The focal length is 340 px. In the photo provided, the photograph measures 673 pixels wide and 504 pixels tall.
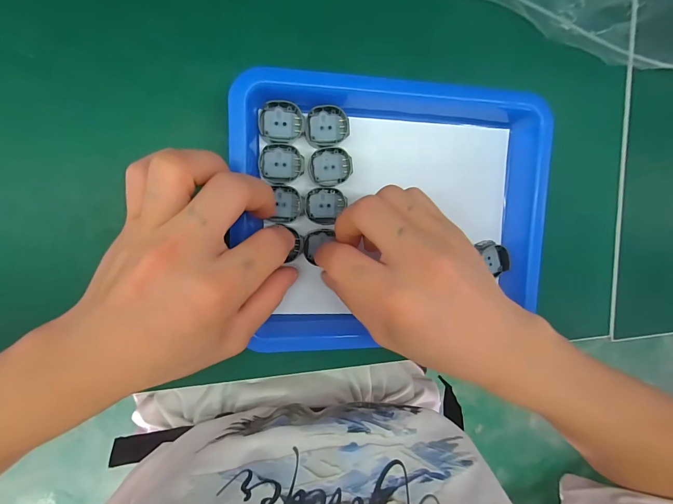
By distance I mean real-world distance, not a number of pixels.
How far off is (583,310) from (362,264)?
25.8cm

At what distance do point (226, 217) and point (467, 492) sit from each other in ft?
0.78

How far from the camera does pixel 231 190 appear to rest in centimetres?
16.2

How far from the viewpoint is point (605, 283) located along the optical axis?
301mm

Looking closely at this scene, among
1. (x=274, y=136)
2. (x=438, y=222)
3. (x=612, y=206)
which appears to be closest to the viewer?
(x=438, y=222)

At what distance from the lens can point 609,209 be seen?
294 millimetres

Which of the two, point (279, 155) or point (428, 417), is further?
point (428, 417)

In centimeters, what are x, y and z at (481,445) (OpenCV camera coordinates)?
(49.7, 66.5, 117.3)

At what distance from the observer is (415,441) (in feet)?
0.86

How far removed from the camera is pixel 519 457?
111.9 centimetres

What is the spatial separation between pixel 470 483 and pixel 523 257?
0.16m

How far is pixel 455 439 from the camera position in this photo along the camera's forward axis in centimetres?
26.3

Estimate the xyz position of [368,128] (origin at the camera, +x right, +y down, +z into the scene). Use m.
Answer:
(0.022, -0.083, 0.231)

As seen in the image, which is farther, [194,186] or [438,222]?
[438,222]

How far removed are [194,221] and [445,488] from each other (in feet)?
0.78

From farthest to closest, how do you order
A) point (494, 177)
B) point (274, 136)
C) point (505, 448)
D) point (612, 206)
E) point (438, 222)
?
point (505, 448)
point (612, 206)
point (494, 177)
point (274, 136)
point (438, 222)

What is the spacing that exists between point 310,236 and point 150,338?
115mm

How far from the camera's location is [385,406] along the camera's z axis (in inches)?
11.25

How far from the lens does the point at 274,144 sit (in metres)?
0.22

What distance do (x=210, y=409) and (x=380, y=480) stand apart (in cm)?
16.5

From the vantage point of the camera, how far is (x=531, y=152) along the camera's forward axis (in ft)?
0.81

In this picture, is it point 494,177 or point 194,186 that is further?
point 494,177

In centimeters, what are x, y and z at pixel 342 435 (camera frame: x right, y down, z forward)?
(0.4, 13.4, 24.9)
